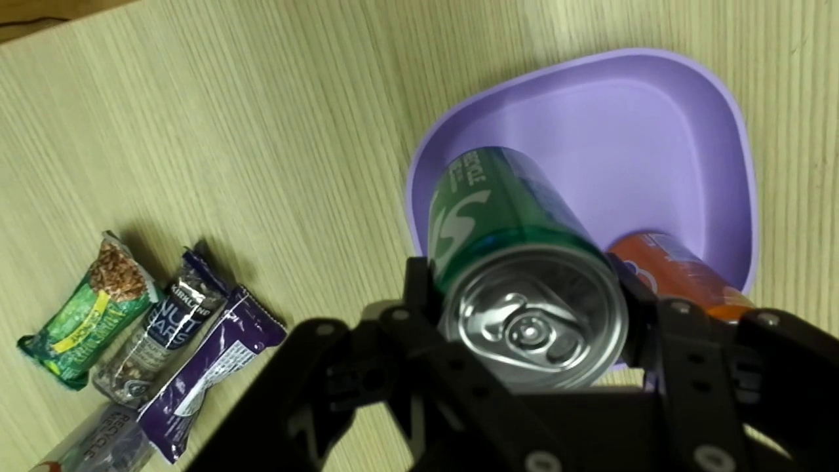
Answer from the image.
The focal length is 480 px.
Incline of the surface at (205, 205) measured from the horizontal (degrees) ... 0
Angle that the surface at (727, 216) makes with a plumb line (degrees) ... 53
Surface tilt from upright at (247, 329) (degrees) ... 66
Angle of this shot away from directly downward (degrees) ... 20
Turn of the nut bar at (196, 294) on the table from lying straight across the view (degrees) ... 50
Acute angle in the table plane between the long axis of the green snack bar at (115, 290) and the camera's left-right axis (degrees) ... 45
